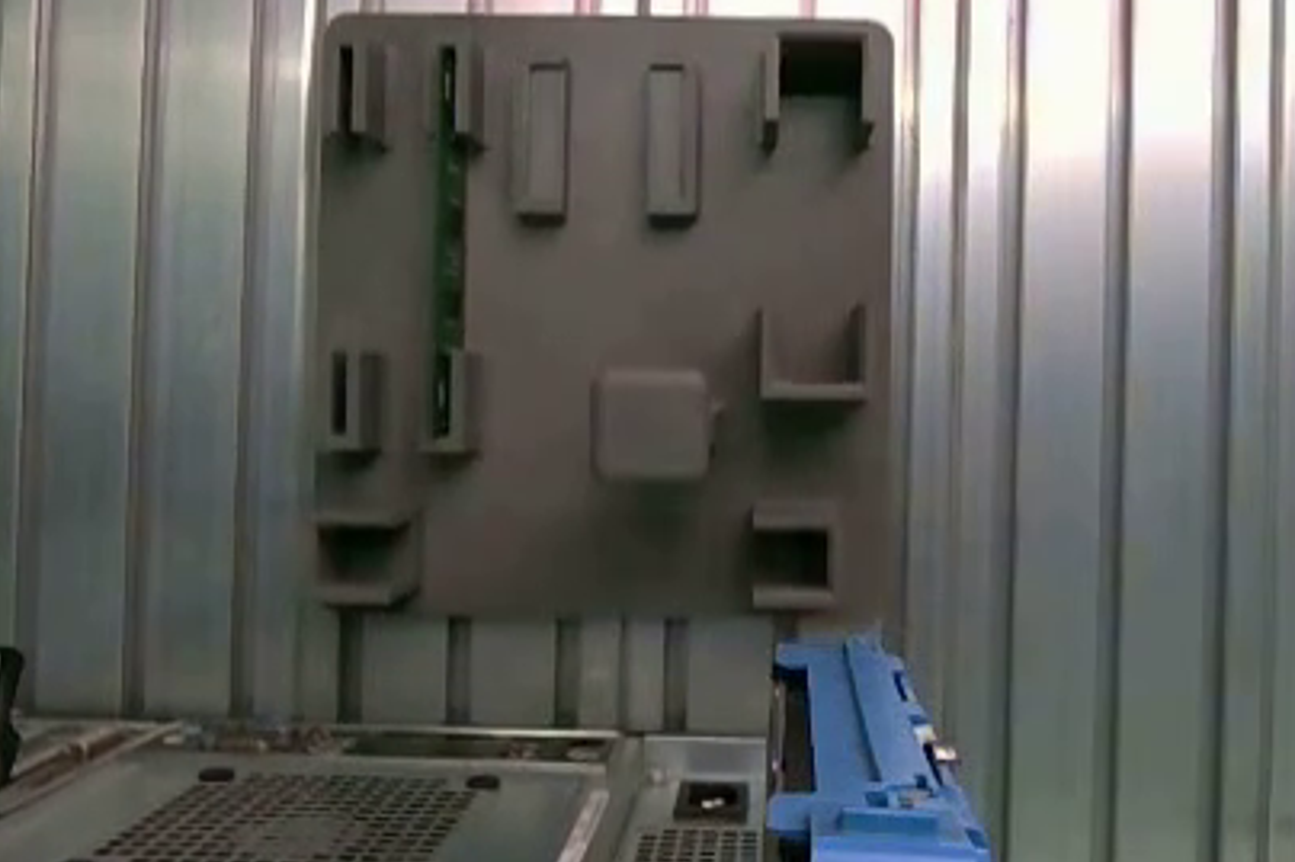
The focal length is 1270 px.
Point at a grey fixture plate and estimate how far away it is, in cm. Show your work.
Location: (610, 312)
Opposite edges: (601, 17), (601, 616)
Apparent span = 616 - 17 = 599 px
Physical span ≈ 21.6 cm
Depth = focal length · physical span / apparent span = 1270 · 21.6 / 599 = 45.8 cm
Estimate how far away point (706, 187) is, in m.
0.456
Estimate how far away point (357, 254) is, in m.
0.453
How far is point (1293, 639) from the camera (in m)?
0.472
